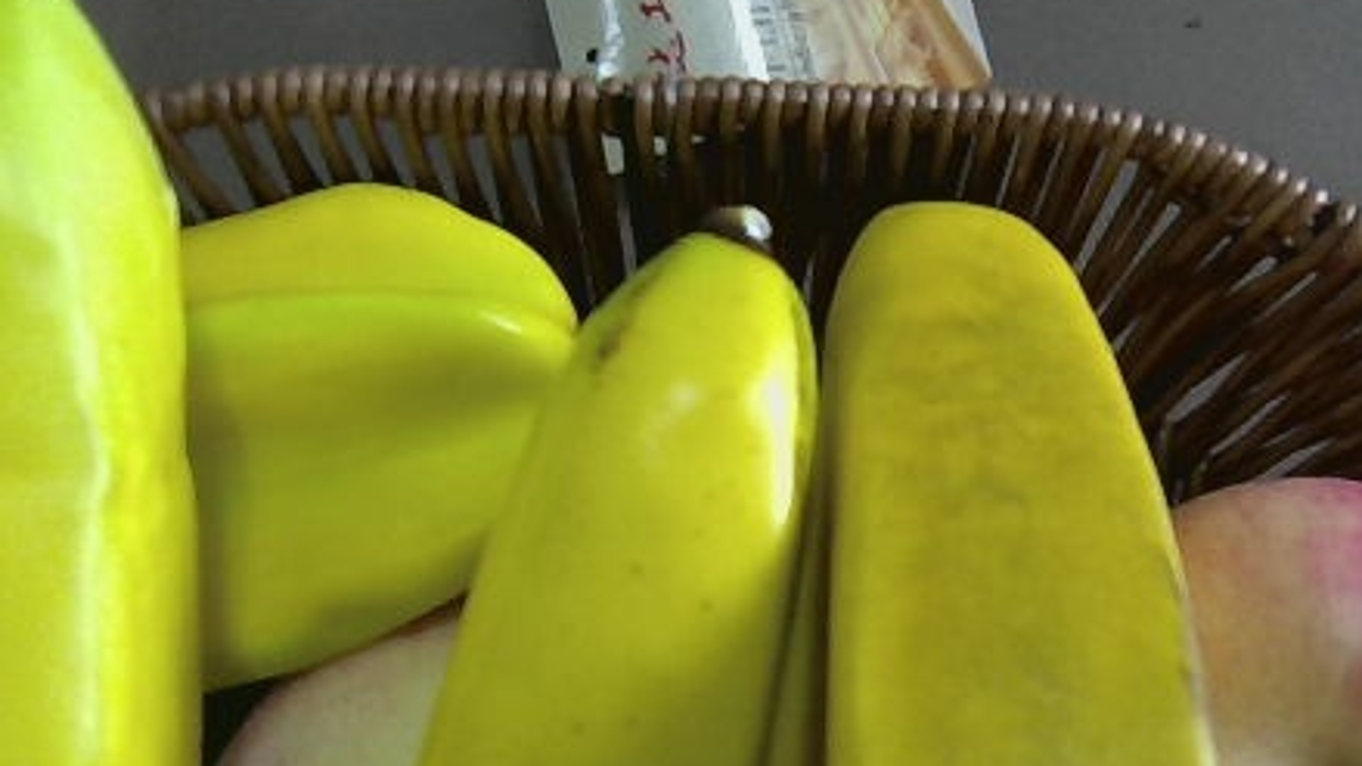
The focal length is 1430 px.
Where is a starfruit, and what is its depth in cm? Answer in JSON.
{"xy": [364, 454], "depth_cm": 18.5}
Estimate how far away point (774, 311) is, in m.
0.156
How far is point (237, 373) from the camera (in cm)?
18.0
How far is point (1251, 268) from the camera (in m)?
0.224
